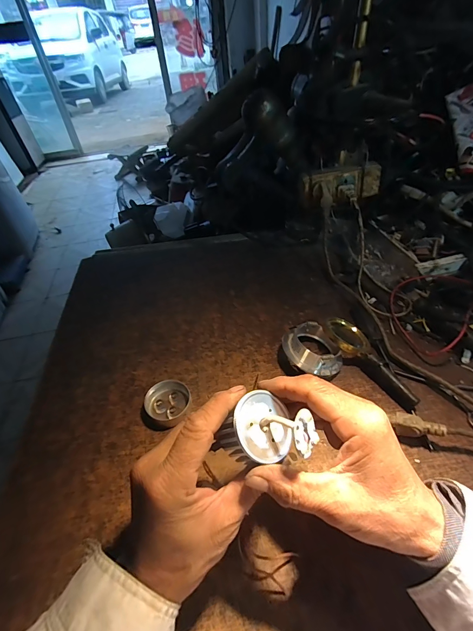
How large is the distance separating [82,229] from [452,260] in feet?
8.051

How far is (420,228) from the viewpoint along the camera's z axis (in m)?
0.594

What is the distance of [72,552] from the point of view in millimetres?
290

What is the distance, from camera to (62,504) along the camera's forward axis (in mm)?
320

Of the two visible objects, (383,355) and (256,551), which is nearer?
(256,551)

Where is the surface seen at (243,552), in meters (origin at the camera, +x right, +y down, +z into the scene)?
(0.007, 0.214, 0.289)

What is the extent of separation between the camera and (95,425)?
0.380m

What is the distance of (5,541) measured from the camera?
30.0 centimetres

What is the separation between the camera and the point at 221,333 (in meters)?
0.477

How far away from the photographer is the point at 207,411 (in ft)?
0.734

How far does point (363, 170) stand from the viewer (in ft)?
1.754

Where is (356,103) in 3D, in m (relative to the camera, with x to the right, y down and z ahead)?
(0.189, -0.334, 0.506)

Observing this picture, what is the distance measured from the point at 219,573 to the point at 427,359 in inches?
13.82

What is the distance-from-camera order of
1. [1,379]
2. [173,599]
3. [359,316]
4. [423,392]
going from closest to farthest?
1. [173,599]
2. [423,392]
3. [359,316]
4. [1,379]

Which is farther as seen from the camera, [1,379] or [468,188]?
[1,379]

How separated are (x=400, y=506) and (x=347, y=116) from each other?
0.546 meters

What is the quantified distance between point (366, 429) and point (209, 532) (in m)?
0.125

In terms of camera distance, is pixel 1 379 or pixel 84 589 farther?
pixel 1 379

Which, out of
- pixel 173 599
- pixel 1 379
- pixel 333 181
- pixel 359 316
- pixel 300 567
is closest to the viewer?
pixel 173 599

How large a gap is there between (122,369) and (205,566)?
27.6 cm

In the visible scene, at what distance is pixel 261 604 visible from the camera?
0.264 metres

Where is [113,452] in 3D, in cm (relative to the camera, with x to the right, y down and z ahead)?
(-13.6, 15.1, 35.5)

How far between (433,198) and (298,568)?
1.899 ft
